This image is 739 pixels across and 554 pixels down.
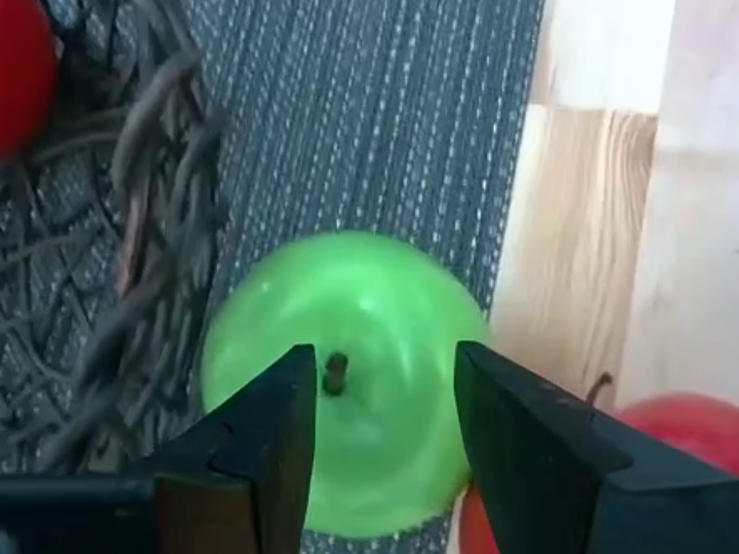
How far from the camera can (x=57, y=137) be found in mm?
226

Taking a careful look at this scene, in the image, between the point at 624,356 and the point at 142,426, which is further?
the point at 142,426

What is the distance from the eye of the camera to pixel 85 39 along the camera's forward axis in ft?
0.768

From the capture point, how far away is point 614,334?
17.8 cm

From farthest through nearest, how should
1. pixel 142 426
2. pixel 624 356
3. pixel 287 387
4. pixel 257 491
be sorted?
pixel 142 426 → pixel 624 356 → pixel 287 387 → pixel 257 491

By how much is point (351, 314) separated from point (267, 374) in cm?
4.3

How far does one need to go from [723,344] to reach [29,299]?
255 millimetres

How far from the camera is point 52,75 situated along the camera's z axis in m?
0.203

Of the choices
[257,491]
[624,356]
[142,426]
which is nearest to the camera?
[257,491]

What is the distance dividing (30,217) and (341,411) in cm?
18.1

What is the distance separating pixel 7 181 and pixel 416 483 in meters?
0.220

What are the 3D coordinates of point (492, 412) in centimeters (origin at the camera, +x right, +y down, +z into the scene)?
(1.9, 2.1, 8.7)

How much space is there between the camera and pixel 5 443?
0.204 meters

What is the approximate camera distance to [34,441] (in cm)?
20.3

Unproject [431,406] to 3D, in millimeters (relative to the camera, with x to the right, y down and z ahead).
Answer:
(14, 30, 125)

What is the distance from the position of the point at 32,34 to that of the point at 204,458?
0.198m

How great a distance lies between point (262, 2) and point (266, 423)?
0.208m

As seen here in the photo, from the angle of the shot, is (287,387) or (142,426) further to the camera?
(142,426)

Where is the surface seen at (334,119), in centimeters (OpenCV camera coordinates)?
(-1.4, -6.1, 21.0)

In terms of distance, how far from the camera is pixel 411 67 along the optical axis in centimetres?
20.7

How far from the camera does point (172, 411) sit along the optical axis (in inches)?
7.81

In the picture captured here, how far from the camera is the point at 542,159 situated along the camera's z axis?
7.58 inches
